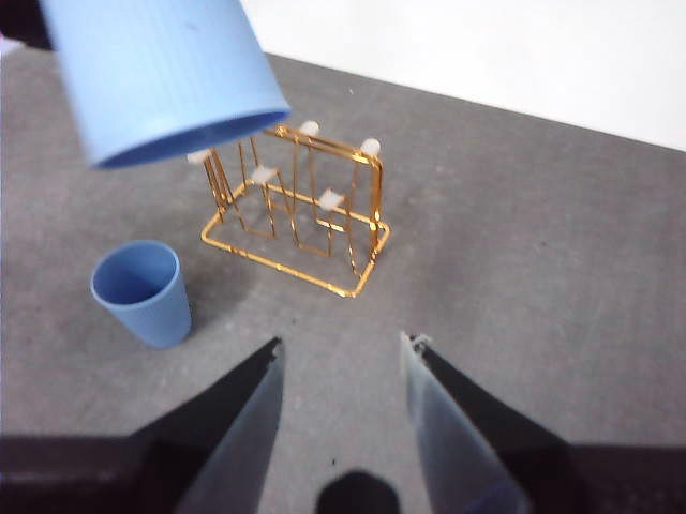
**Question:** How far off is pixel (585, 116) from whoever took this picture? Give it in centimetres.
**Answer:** approximately 78.7 cm

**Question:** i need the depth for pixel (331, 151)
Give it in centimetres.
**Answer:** approximately 50.1 cm

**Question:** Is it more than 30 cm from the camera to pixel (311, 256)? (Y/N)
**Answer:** Y

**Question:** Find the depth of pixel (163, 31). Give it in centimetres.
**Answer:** approximately 14.1 cm

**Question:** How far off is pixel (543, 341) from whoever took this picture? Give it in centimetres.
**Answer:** approximately 55.3 cm

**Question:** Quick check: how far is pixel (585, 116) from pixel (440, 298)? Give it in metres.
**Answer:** approximately 0.437 m

